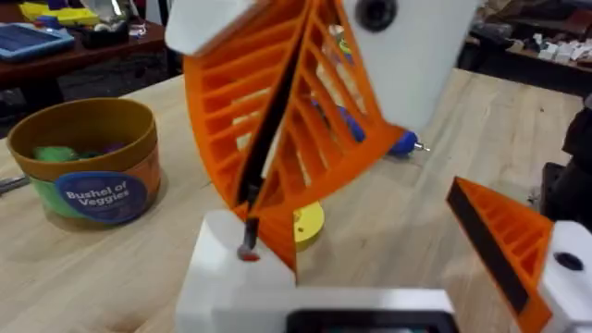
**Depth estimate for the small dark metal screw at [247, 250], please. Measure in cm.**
13.2 cm

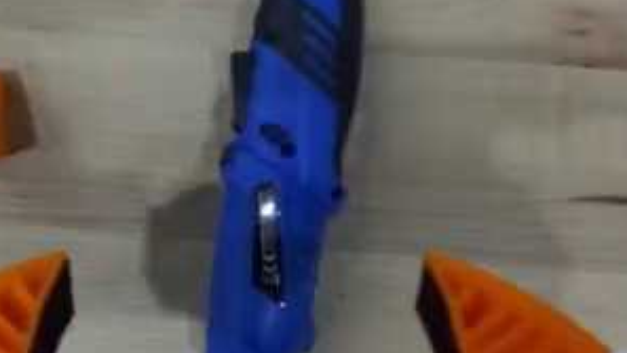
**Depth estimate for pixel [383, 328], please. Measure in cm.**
37.4 cm

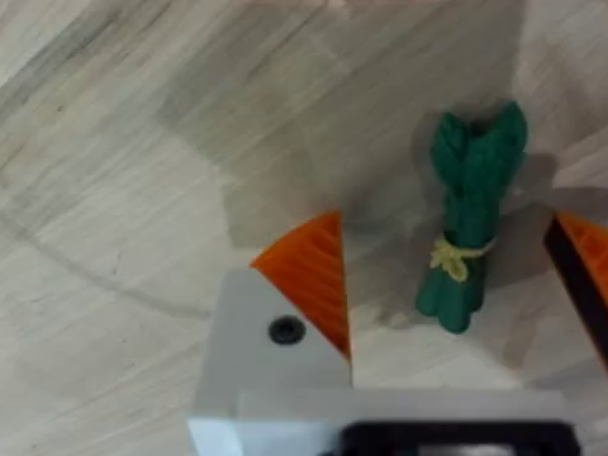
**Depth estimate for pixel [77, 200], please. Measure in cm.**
20.3 cm

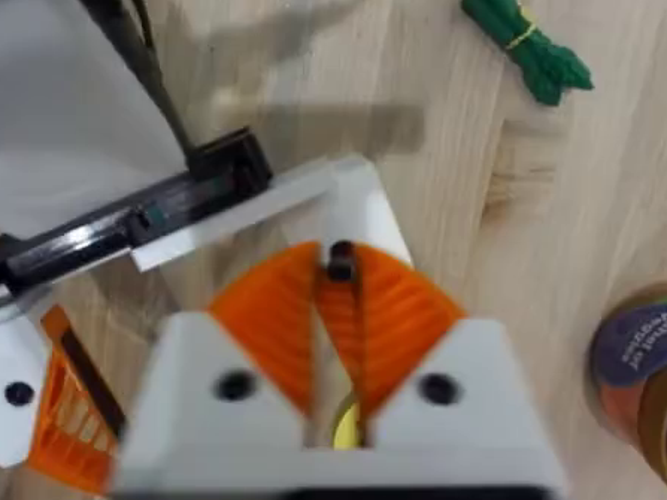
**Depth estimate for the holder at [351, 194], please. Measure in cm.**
19.3 cm

